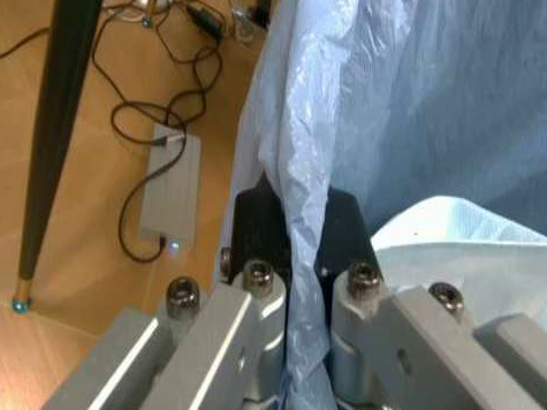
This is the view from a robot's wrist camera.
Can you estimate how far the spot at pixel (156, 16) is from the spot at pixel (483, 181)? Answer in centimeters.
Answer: about 122.8 cm
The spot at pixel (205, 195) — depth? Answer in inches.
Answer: about 40.8 in
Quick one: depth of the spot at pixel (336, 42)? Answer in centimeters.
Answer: about 11.0 cm
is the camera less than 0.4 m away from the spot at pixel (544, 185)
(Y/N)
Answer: Y
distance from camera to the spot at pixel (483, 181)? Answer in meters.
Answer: about 0.198 m
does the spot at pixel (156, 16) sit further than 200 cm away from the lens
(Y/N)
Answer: N
